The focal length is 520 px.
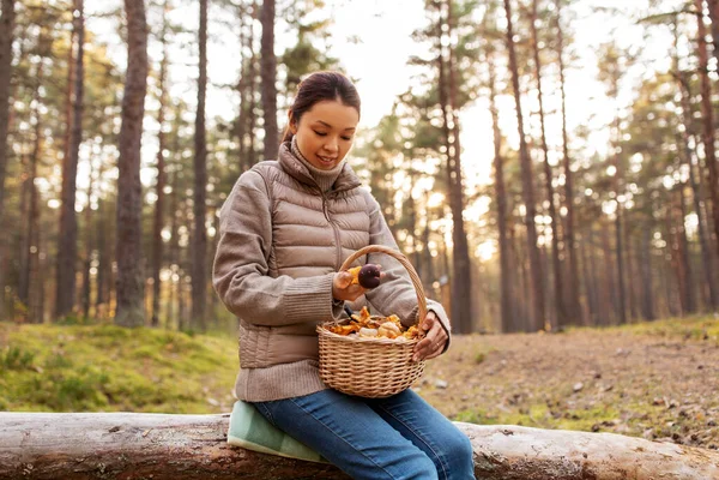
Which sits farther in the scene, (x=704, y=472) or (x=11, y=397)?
(x=11, y=397)

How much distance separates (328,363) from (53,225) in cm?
3330

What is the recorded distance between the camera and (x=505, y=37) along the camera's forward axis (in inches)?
606

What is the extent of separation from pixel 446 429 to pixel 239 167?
59.2ft

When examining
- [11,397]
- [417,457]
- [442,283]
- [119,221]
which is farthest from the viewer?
[442,283]

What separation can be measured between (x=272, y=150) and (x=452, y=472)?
757cm

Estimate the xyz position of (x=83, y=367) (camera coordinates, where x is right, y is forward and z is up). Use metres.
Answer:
(-3.20, 6.04, -1.48)

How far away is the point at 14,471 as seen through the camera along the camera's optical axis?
2652 mm

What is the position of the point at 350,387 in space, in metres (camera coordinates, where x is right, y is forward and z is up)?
(-0.04, 2.08, -0.59)

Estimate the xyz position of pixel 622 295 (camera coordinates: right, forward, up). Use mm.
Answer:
(13211, 26125, -2799)

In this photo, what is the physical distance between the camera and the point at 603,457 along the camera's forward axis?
111 inches

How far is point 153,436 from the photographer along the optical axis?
273 centimetres

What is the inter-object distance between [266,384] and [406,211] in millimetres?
27181

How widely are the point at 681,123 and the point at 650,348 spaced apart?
14466 mm

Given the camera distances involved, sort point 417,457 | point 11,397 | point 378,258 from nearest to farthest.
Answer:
point 417,457 → point 378,258 → point 11,397

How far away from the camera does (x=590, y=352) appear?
8.37 m

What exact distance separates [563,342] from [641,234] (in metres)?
26.3

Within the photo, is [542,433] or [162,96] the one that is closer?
[542,433]

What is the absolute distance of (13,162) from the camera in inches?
797

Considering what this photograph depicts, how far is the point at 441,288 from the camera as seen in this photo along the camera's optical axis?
18641 mm

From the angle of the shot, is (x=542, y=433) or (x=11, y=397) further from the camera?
(x=11, y=397)

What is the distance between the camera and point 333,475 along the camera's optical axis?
2502 millimetres

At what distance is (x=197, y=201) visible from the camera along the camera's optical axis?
13023 millimetres
